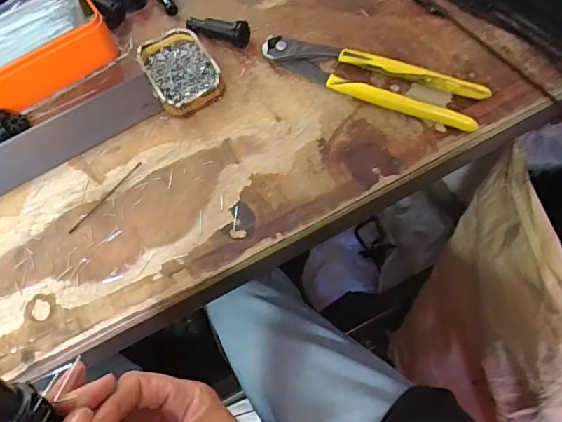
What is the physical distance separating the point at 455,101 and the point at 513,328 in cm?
29.2

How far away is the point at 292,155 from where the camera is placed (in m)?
0.42

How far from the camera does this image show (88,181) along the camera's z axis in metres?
0.43

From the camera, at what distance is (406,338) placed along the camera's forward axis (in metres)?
0.98

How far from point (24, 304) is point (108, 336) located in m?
0.07

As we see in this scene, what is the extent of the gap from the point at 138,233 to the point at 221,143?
10.8 centimetres

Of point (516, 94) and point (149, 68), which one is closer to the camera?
point (516, 94)

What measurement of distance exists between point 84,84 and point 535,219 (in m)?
0.47

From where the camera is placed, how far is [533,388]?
56.4 cm

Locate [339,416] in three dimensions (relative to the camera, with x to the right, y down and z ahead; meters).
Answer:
(0.059, 0.207, 0.486)

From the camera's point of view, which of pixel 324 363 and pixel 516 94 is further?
pixel 324 363

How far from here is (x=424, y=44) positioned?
1.486 feet

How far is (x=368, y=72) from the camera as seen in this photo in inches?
17.58

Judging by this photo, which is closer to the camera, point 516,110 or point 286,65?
point 516,110

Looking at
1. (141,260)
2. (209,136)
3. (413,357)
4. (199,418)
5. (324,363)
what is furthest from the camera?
(413,357)

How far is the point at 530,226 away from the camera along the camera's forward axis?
48.8 cm

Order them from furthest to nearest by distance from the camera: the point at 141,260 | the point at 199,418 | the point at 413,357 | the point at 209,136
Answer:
the point at 413,357
the point at 209,136
the point at 141,260
the point at 199,418

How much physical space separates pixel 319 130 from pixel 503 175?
0.921 ft

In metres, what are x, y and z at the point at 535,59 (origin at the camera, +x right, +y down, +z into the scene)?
(0.226, -0.134, 0.429)

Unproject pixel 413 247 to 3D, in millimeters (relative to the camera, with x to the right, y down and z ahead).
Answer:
(323, 88, 1170)

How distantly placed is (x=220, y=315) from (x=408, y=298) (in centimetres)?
54.5

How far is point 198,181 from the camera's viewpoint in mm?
418

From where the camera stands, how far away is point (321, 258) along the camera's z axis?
1.21m
